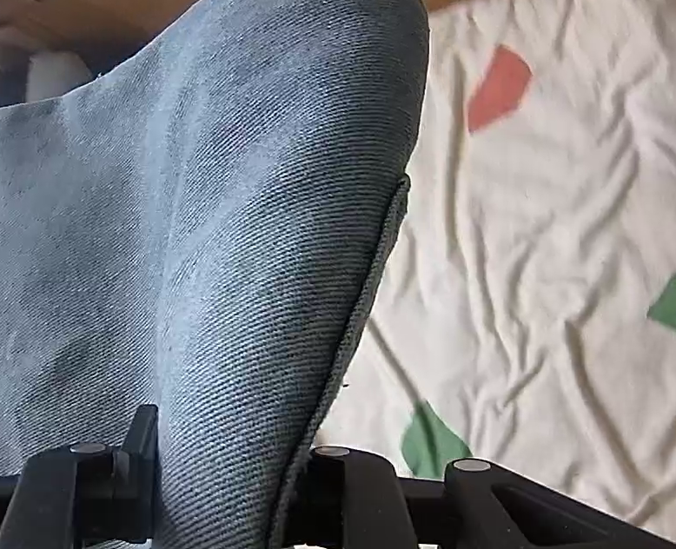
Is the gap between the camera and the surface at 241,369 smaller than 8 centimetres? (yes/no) No
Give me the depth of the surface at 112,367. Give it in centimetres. 15.1 centimetres
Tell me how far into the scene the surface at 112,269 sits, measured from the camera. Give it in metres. 0.161 metres
